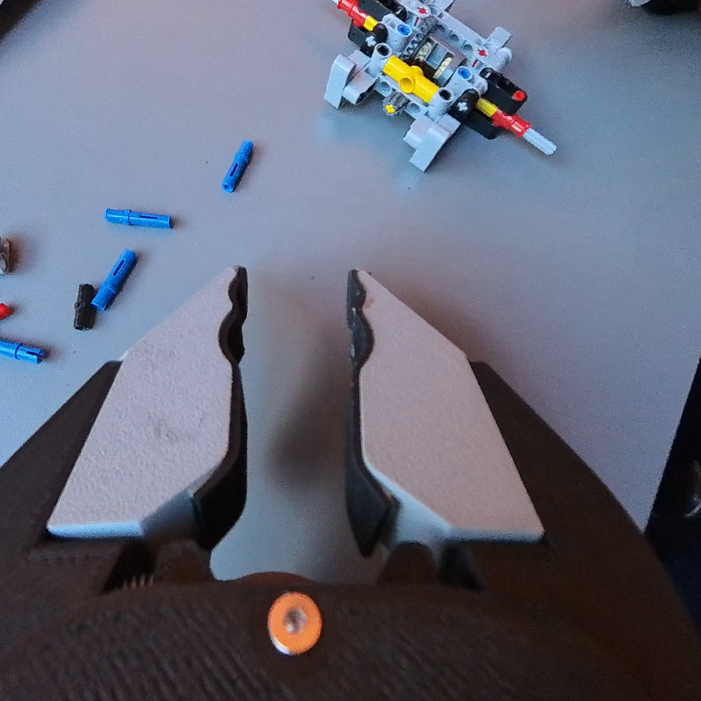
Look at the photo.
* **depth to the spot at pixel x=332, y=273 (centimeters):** 17.4
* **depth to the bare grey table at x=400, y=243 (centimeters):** 18.5
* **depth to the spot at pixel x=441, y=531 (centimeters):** 6.8
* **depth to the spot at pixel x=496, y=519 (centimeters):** 7.0
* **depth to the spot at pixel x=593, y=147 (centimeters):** 22.5
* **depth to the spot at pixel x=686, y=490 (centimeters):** 21.4
